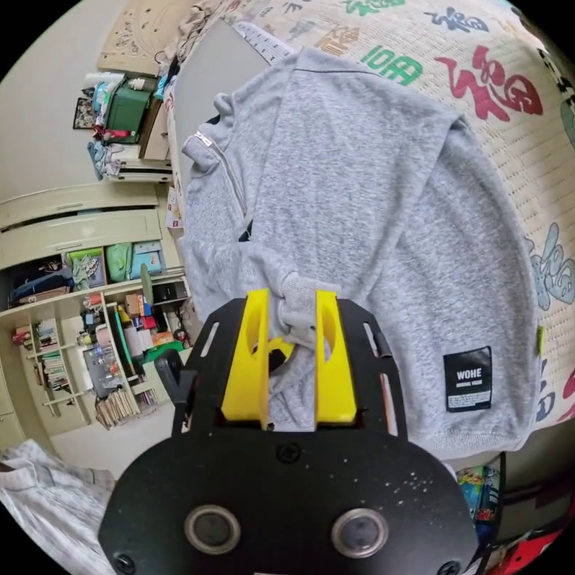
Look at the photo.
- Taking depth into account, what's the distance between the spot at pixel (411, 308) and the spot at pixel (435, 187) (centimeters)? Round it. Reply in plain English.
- From the spot at pixel (411, 308) to the spot at pixel (435, 187) it is 12cm.
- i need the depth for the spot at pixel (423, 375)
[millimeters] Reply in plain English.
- From the lens, the spot at pixel (423, 375) is about 178mm away.
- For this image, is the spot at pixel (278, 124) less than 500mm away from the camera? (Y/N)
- Y
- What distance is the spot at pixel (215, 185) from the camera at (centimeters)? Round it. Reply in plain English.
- From where the picture was taken, the spot at pixel (215, 185) is about 37cm away.
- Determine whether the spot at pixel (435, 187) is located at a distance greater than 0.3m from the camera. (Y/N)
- N
